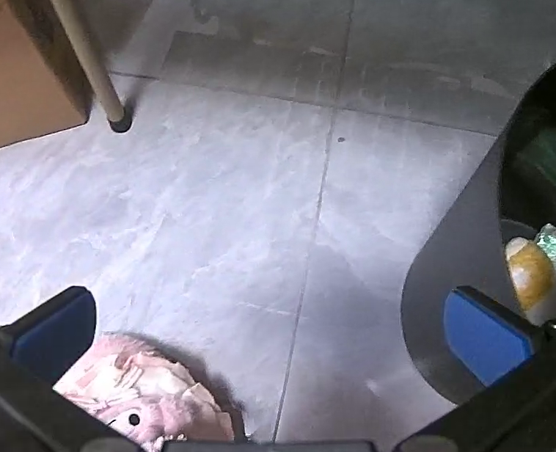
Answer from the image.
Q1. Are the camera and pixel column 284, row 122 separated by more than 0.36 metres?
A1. yep

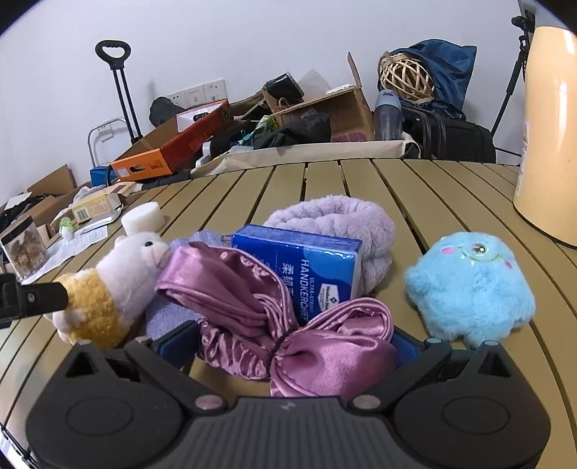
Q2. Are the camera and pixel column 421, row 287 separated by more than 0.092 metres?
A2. yep

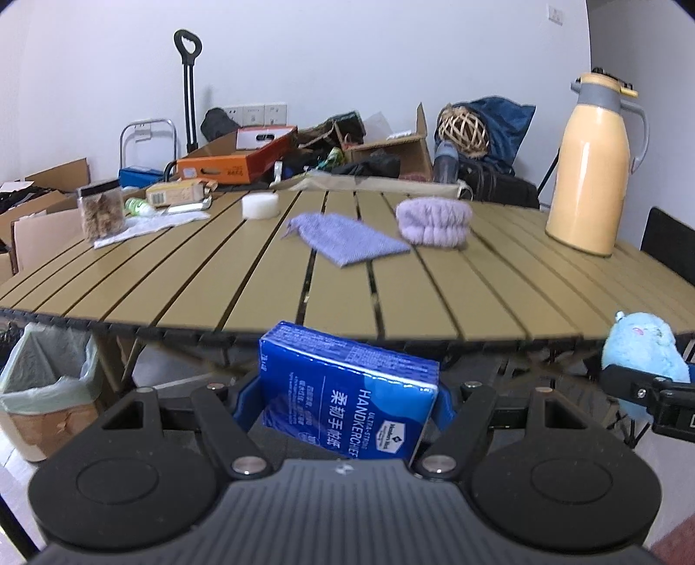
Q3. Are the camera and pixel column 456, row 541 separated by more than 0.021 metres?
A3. yep

